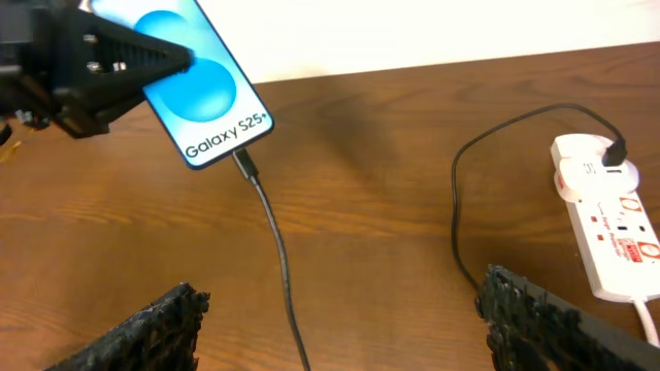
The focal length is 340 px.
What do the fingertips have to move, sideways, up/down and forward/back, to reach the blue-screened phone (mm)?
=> 87mm to the left, 16mm up and 177mm forward.
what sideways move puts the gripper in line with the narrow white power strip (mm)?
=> 301mm to the right.
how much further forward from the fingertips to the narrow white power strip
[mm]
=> 220mm.
